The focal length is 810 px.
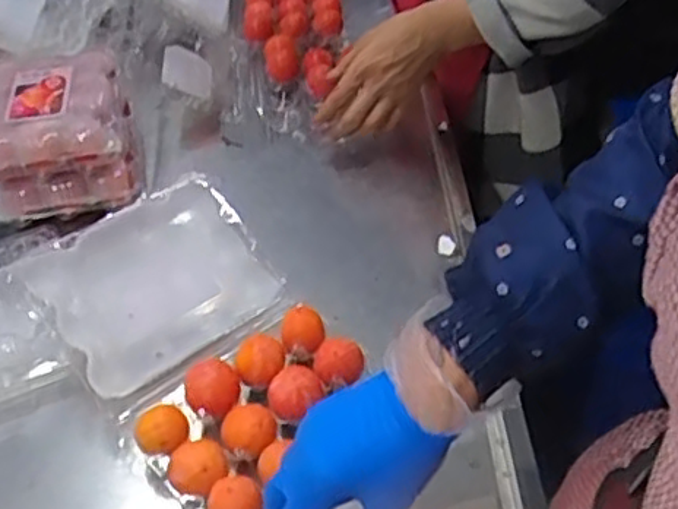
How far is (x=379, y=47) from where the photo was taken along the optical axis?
861 mm

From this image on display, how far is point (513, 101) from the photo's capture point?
3.185 feet

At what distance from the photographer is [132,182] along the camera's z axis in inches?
33.34

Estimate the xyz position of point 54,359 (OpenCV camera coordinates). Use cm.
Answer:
(-23.9, 8.8, 69.0)

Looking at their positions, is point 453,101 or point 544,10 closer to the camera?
point 544,10

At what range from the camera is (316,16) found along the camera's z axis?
3.519 feet

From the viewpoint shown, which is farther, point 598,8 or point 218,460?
point 598,8

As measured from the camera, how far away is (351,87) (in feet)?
2.875

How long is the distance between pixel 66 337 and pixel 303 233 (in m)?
0.275

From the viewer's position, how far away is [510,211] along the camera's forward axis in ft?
1.628

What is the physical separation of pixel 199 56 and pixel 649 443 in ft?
2.502

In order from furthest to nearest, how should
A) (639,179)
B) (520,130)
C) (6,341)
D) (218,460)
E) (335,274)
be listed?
(520,130) → (335,274) → (6,341) → (218,460) → (639,179)

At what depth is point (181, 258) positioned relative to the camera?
731 millimetres

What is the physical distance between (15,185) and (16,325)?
170mm

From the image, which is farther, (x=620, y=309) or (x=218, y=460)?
(x=218, y=460)

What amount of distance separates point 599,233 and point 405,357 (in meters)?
0.132

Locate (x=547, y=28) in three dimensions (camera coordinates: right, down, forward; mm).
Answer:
(207, -224, 802)

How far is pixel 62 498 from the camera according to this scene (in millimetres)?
637

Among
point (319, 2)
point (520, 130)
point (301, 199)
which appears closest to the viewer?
point (301, 199)

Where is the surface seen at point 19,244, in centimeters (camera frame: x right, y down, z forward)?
(-29.0, -0.9, 74.7)

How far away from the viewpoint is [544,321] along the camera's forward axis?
0.454 metres

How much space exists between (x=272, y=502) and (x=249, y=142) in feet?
1.694

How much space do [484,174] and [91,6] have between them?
53.5 cm
